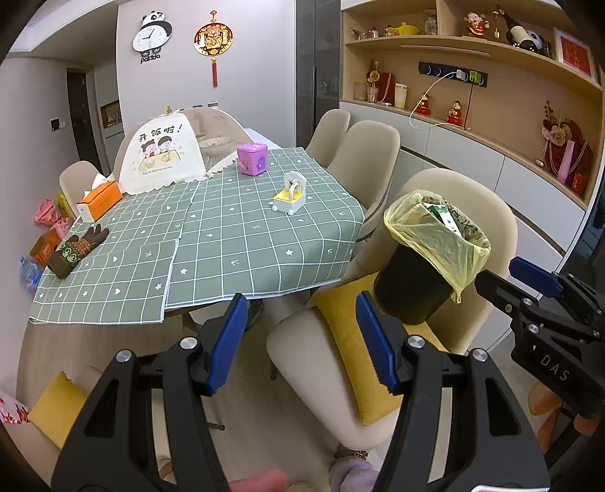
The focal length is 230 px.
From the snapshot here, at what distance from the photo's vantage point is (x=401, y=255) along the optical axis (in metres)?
0.49

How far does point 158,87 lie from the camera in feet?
4.98

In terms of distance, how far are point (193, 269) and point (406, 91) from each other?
1.60 m

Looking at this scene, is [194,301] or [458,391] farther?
[194,301]

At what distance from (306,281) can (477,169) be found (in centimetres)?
88.4

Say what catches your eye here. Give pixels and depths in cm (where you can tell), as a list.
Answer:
- orange tissue box (98, 201)
- glove (76, 250)
- purple box (252, 159): 66.3 cm
- black trash bin (412, 288): 46.8 cm
- shelved cabinet (473, 144): 71.4 cm
- yellow bag (435, 235): 38.2 cm

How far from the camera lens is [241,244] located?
0.44m

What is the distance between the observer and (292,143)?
2443 mm

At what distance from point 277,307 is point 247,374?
16.20 inches

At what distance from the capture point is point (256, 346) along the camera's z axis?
1053mm

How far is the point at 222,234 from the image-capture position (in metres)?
0.47

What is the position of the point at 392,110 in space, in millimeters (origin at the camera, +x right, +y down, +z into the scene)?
(524, -740, 1086)

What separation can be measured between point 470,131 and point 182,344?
1.26m

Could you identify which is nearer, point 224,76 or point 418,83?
point 418,83

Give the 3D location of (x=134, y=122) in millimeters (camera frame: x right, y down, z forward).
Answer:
(-1606, -1149, 1594)

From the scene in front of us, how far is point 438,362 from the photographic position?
0.07 m

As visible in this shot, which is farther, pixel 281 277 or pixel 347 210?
pixel 347 210

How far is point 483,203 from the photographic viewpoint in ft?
1.47
